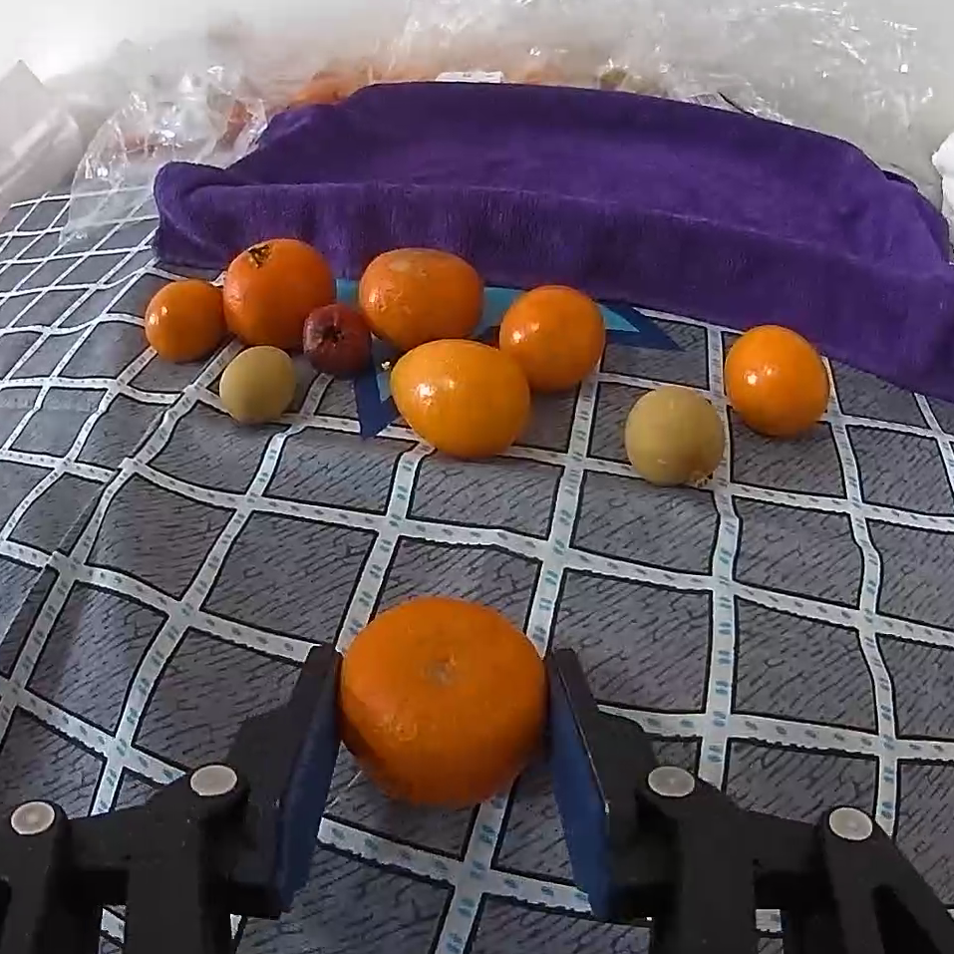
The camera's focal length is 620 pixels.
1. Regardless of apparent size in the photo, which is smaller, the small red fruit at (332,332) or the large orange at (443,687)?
the small red fruit
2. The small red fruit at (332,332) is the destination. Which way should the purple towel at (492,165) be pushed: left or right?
left
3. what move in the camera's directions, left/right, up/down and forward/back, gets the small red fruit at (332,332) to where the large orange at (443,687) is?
3.5 cm right, then 8.6 cm down, then 9.0 cm back
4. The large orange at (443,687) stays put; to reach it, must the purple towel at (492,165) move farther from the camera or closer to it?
closer
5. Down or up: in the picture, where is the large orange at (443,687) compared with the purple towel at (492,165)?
down
